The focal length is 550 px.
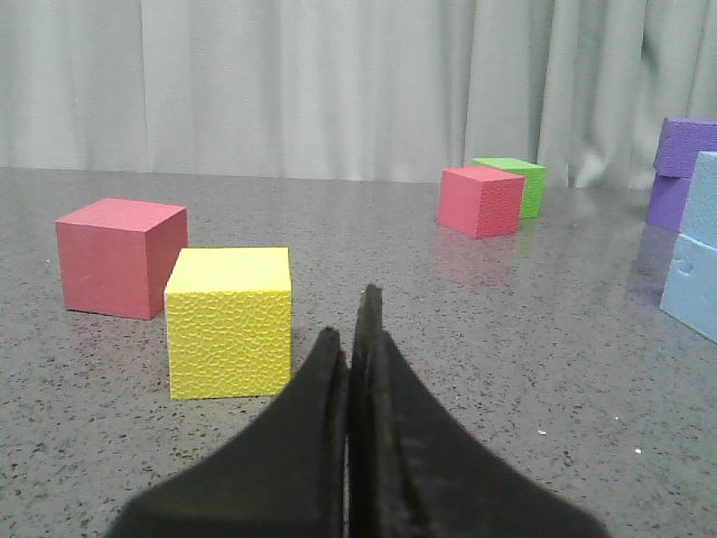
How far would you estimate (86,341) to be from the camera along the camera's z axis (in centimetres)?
33.0

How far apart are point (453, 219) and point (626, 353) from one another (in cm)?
26.1

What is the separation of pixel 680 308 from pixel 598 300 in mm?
54

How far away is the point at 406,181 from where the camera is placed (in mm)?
800

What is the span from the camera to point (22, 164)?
75.7 cm

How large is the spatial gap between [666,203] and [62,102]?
2.502ft

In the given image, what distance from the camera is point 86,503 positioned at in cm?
21.5

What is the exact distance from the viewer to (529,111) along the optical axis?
0.787 metres

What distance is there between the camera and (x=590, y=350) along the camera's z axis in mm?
352

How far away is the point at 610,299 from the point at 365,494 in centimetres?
39.7

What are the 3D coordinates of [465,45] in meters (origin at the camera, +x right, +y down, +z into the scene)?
(0.145, -0.271, 0.753)

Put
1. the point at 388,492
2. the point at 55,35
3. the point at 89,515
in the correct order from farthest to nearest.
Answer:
1. the point at 55,35
2. the point at 89,515
3. the point at 388,492

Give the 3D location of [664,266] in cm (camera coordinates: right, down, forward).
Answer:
(28.1, 2.0, 51.0)

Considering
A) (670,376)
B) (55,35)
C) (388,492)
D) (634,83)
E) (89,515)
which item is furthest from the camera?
(634,83)

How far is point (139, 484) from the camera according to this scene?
0.226 m

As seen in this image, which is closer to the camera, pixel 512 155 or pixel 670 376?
pixel 670 376

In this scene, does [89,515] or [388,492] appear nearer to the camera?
[388,492]

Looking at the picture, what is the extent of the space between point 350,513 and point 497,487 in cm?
4.3

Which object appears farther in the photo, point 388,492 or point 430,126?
point 430,126

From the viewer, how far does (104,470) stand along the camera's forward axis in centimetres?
23.2

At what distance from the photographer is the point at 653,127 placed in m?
0.816

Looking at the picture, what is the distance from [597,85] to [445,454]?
0.827 m

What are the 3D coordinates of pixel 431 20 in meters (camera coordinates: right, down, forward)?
(0.096, -0.295, 0.730)
